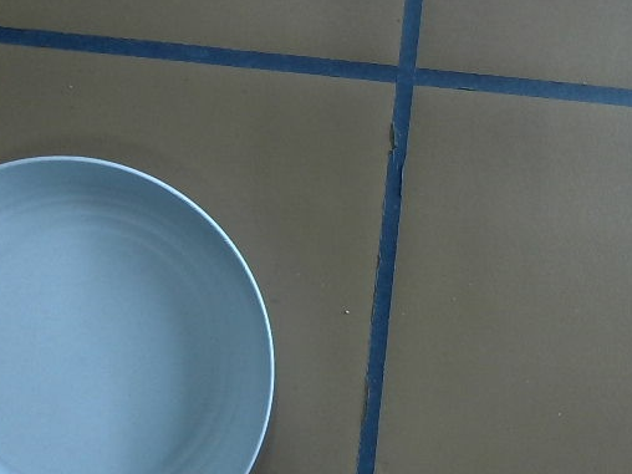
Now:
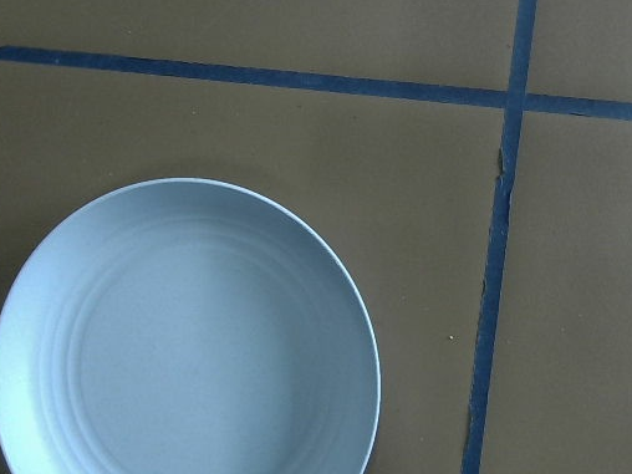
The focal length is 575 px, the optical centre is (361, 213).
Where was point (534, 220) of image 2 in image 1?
[425, 194]
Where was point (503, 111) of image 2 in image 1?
[394, 85]
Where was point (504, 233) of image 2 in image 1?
[397, 207]
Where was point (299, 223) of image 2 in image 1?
[186, 201]
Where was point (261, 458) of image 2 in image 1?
[156, 444]
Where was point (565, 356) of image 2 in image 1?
[457, 325]
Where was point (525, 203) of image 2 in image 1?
[417, 177]
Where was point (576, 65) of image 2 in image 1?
[464, 40]
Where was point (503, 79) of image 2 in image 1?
[393, 53]
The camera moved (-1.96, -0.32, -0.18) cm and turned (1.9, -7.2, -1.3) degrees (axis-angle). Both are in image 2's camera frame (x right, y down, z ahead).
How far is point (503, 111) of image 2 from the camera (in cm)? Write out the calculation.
In image 1: (394, 85)
Lens distortion: small
Without the rotation = (394, 85) rotated by (-1.9, 7.2, 1.3) degrees = (470, 105)
Shift in x = 470 - 503 = -33 px
Pixels from centre = 470 - 361 = 109 px
Depth = (focal length × move right - pixels from centre × move ahead) / shift = (575 × (-1.96) - 109 × (-0.18)) / (-33) = (-1127 - (-19.62)) / (-33) = -1107.38 / (-33) = 33.6 cm
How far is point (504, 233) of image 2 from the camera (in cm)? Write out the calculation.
In image 1: (397, 207)
Lens distortion: small
Without the rotation = (397, 207) rotated by (-1.9, 7.2, 1.3) degrees = (470, 228)
Shift in x = 470 - 504 = -34 px
Pixels from centre = 470 - 361 = 109 px
Depth = (focal length × move right - pixels from centre × move ahead) / shift = (575 × (-1.96) - 109 × (-0.18)) / (-34) = (-1127 - (-19.62)) / (-34) = -1107.38 / (-34) = 32.6 cm
